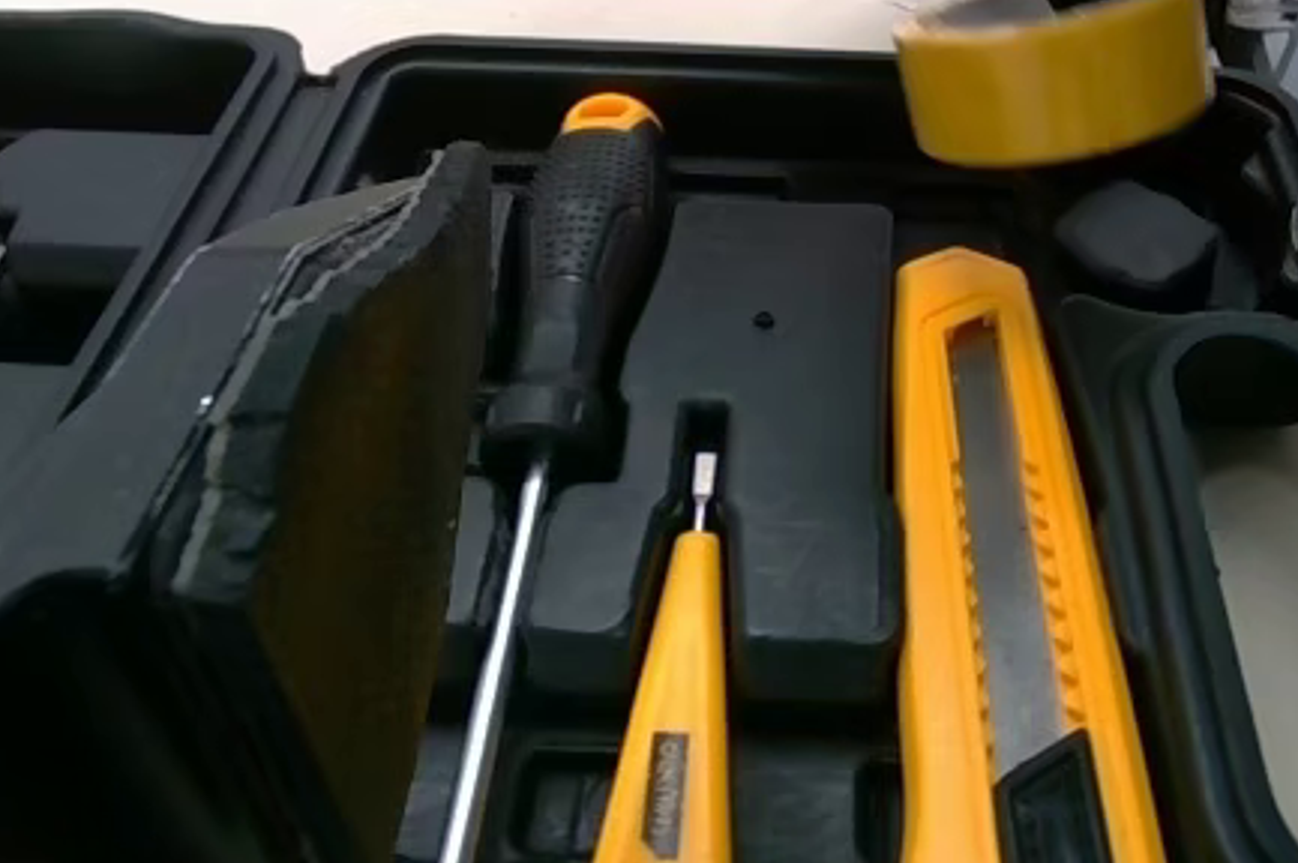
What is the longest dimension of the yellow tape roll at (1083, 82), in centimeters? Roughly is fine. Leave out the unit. 5
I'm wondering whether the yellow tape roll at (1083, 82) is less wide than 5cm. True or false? true
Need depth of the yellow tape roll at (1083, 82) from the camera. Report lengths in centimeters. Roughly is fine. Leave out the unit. 18
